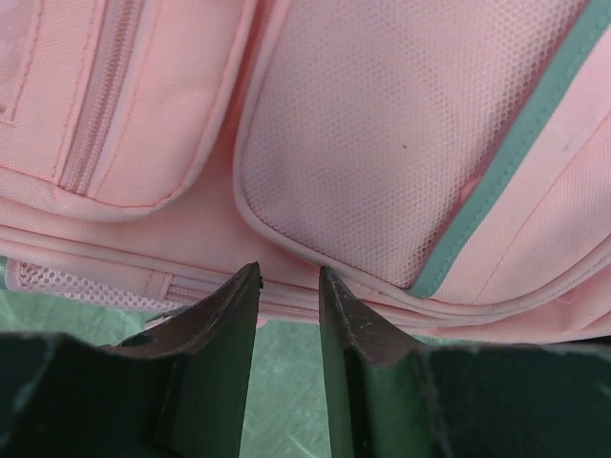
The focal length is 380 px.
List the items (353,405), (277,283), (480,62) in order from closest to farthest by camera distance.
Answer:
1. (353,405)
2. (480,62)
3. (277,283)

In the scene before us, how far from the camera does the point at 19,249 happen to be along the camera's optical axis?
0.143 metres

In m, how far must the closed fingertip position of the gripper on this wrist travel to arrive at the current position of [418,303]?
0.057

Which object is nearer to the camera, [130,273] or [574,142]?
[574,142]

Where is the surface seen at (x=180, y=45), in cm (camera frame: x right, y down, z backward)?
(-3.9, -5.9, -11.8)

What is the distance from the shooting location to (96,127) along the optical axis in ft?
0.409

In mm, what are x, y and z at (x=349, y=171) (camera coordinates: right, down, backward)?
(16, -21, -132)

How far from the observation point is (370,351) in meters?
0.071

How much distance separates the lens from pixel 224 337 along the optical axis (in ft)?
0.267

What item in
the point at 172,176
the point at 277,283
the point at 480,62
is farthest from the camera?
the point at 277,283

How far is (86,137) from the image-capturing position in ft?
0.412

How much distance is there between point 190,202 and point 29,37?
73mm

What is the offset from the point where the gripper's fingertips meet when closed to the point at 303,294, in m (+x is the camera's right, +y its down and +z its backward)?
(0.005, 0.011, -0.020)

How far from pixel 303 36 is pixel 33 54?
0.084 m

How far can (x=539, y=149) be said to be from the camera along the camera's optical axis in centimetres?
13.2

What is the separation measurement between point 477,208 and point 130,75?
0.128 meters

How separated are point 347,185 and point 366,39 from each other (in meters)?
0.047

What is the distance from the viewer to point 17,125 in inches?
4.83

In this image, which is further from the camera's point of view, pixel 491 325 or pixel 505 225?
pixel 491 325

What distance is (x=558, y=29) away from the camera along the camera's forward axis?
11.3cm

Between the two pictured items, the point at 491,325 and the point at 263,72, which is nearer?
the point at 263,72

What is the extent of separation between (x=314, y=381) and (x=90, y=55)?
246 millimetres

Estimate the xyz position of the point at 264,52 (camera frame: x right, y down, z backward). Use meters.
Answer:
(-0.012, -0.056, -0.117)

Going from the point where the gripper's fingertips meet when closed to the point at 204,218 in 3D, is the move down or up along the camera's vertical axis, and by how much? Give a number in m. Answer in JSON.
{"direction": "up", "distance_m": 0.023}

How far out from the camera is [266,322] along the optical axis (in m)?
0.253

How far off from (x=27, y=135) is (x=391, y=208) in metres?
0.128

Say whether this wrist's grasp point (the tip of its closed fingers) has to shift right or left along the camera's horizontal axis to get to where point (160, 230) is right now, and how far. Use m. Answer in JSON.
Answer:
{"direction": "left", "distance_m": 0.054}
